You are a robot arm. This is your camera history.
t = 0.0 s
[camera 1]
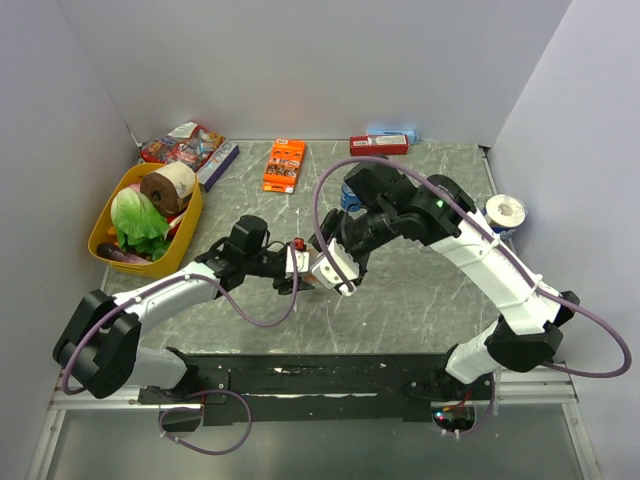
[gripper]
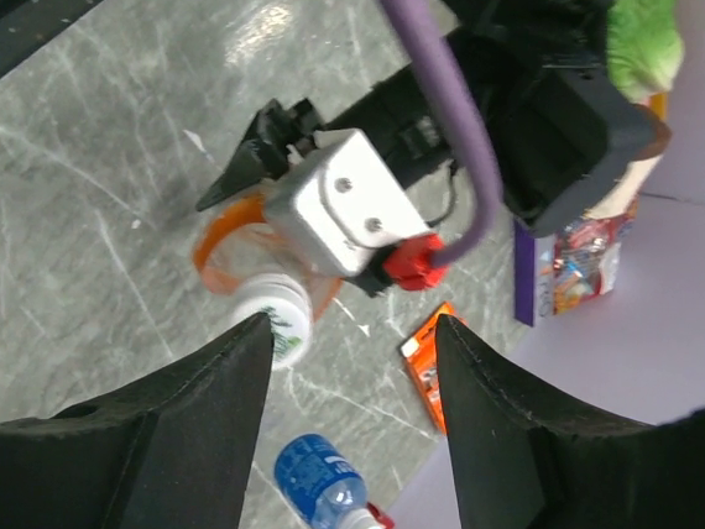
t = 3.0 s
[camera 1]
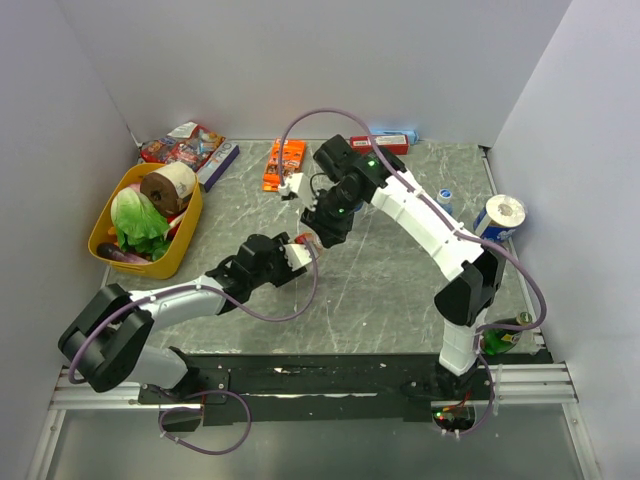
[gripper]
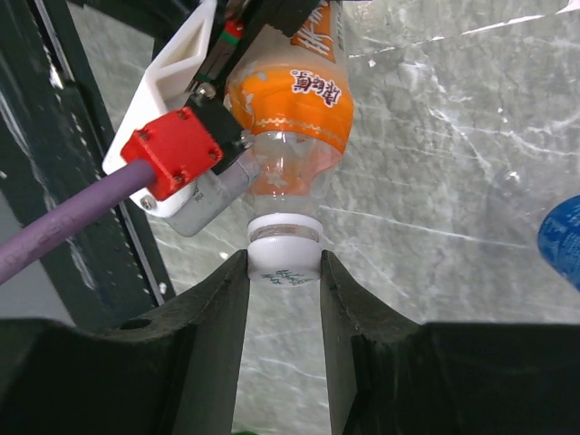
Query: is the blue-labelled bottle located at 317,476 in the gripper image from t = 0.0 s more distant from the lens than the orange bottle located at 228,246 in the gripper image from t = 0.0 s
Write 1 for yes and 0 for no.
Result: 1
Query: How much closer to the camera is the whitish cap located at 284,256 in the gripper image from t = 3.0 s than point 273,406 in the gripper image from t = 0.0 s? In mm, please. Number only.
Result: 430
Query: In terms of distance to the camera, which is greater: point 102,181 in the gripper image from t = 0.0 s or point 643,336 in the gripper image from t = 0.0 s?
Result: point 643,336 in the gripper image from t = 0.0 s
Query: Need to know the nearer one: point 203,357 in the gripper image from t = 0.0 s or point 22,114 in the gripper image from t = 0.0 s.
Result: point 203,357 in the gripper image from t = 0.0 s
